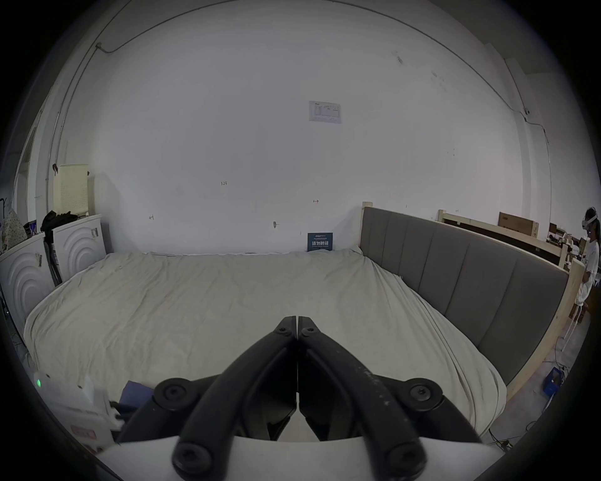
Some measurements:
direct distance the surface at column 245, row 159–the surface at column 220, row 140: 23.3 cm
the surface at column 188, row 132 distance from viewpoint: 92.8 cm
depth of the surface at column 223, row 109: 92.0 cm
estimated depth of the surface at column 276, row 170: 108.5 cm
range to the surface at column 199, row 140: 95.8 cm
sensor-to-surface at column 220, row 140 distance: 98.2 cm
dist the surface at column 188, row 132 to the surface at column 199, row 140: 11.8 cm
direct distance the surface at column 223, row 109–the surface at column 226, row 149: 31.2 cm
